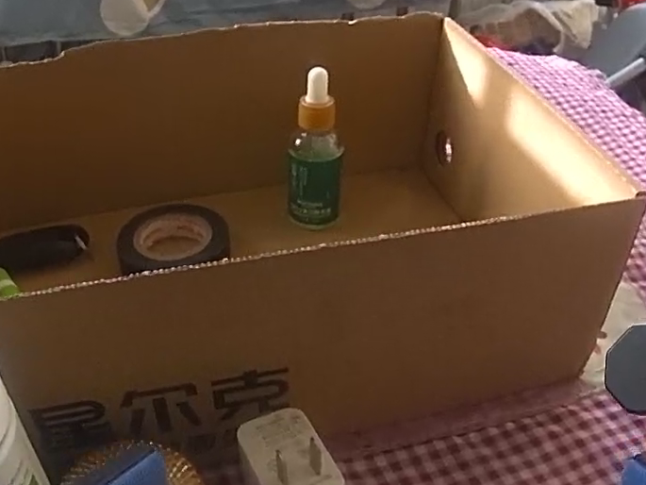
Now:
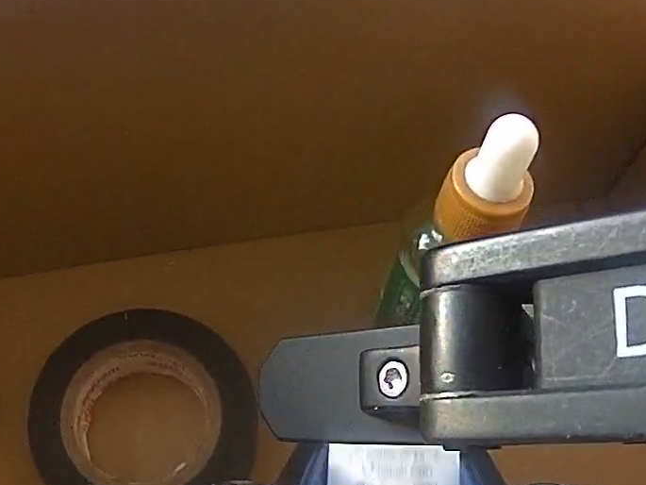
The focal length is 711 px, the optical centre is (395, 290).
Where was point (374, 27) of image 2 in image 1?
[270, 64]
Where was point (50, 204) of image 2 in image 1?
[130, 161]
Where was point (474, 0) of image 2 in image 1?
[310, 48]
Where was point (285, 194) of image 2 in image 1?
[242, 161]
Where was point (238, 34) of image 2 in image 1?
[215, 68]
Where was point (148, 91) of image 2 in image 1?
[178, 96]
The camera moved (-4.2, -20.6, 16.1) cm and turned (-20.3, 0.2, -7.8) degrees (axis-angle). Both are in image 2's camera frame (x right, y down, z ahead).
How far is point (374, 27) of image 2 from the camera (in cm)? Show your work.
Match in image 1: (270, 64)
Lens distortion: too large to triangulate
Depth: about 16.2 cm
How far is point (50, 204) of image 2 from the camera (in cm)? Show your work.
Match in image 1: (130, 161)
Lens distortion: too large to triangulate
Depth: about 18.2 cm
